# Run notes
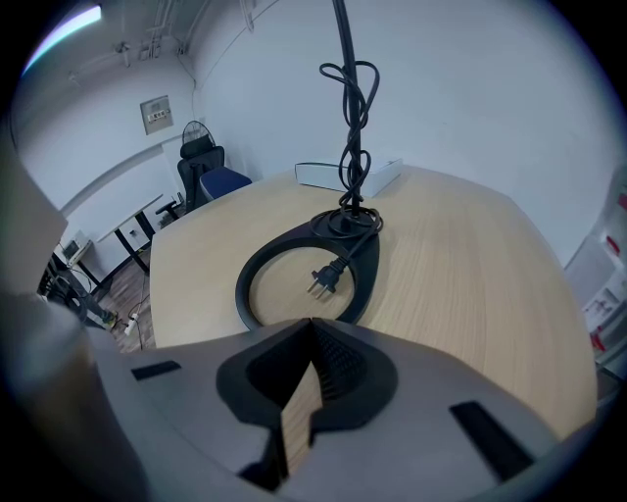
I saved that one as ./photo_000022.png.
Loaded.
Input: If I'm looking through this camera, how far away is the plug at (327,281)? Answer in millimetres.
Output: About 147 millimetres.
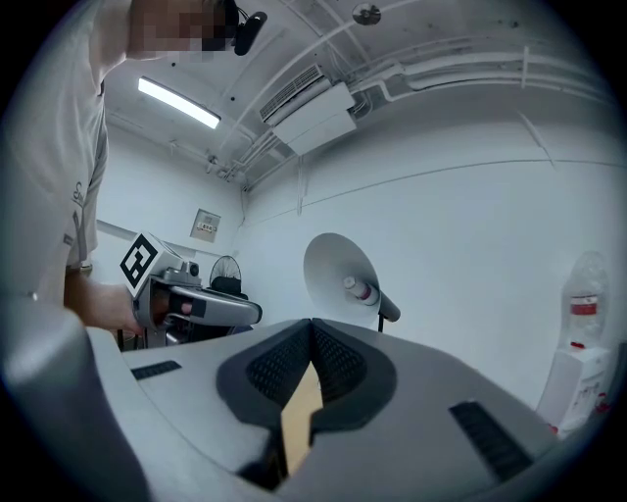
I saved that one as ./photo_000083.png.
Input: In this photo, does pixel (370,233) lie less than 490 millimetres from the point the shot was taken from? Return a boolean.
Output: False
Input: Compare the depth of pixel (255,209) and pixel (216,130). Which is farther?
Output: Pixel (255,209).
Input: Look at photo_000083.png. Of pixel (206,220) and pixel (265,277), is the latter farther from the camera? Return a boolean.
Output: False
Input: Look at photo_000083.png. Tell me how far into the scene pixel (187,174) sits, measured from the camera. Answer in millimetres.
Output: About 2052 millimetres.
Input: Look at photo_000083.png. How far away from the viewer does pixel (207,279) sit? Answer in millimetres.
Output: About 2320 millimetres.
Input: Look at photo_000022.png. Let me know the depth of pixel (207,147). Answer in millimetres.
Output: About 999 millimetres.
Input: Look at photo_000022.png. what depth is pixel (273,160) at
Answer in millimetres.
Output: About 1216 millimetres.
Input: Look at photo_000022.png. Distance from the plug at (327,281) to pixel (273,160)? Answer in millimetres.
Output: About 1408 millimetres.
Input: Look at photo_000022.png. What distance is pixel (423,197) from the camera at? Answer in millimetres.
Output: About 320 millimetres.
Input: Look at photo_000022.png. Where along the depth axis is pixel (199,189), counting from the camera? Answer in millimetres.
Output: About 1018 millimetres.
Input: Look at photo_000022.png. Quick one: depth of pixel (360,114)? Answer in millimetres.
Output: About 127 millimetres.
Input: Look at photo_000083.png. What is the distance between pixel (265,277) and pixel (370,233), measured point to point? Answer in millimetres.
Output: About 1423 millimetres.
